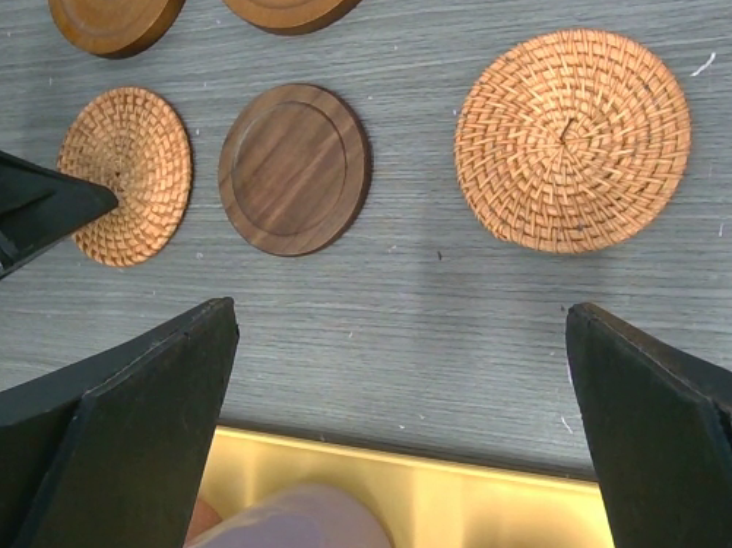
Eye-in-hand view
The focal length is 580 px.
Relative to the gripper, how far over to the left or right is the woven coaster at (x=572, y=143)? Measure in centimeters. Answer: I'd say 7.3cm right.
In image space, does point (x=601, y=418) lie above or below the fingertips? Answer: Point (x=601, y=418) appears below the fingertips in the photo.
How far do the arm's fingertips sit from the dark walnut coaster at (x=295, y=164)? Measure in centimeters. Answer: I estimate 16.6cm.
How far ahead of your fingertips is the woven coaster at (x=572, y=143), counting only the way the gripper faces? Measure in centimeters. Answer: Roughly 10.9cm.
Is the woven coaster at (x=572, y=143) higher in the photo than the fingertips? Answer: Yes.
